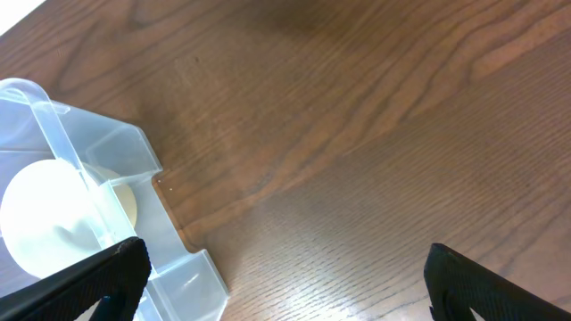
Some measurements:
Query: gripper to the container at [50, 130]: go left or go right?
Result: Left!
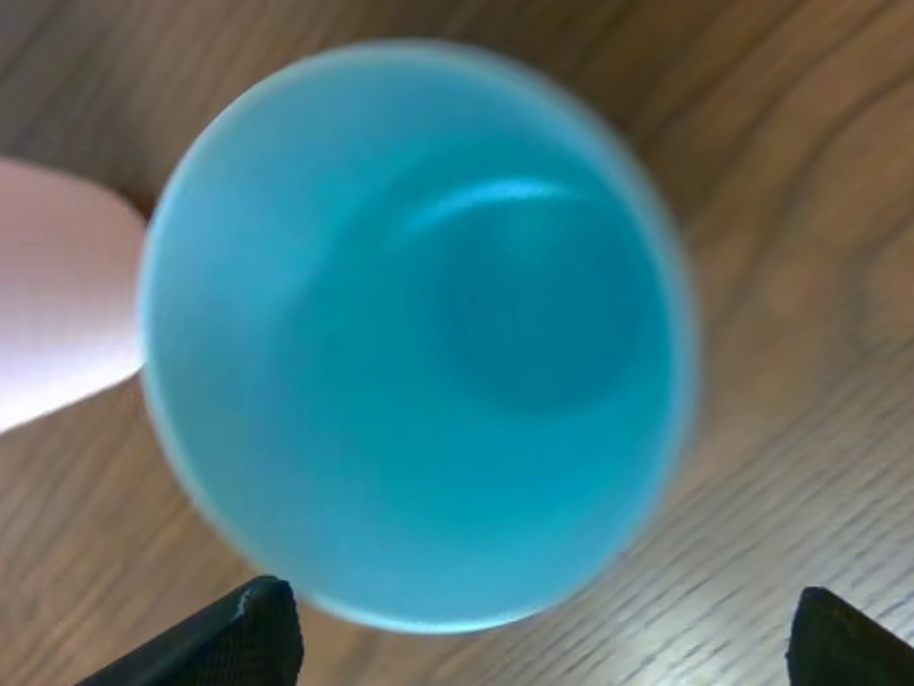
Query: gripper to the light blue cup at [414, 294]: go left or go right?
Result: Left!
